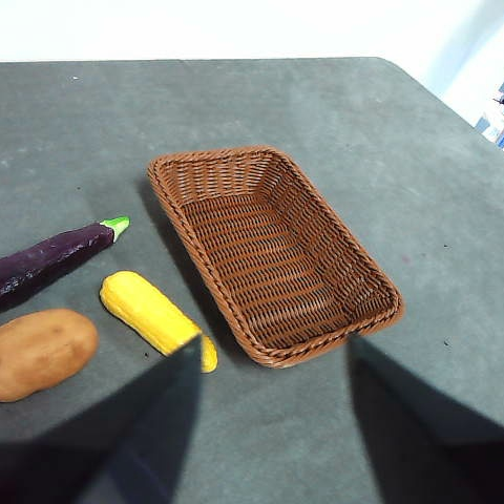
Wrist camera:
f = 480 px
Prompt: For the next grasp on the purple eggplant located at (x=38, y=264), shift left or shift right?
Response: left

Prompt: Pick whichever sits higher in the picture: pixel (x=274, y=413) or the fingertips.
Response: the fingertips

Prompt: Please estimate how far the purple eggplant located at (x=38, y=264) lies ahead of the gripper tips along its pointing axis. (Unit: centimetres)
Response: about 29 cm

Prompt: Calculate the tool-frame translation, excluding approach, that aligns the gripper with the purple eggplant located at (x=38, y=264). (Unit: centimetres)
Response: left 22 cm, down 9 cm

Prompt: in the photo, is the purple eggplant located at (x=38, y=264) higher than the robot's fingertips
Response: yes

